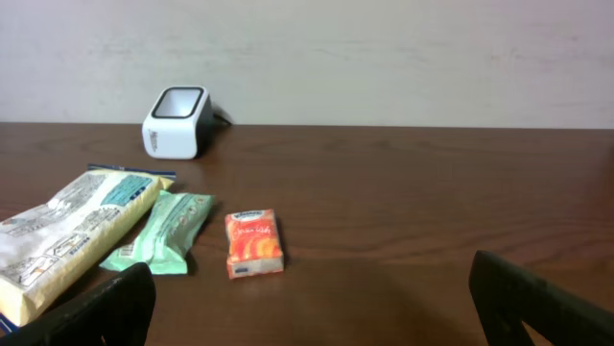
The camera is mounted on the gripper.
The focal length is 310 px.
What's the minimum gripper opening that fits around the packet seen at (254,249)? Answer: 4.7 cm
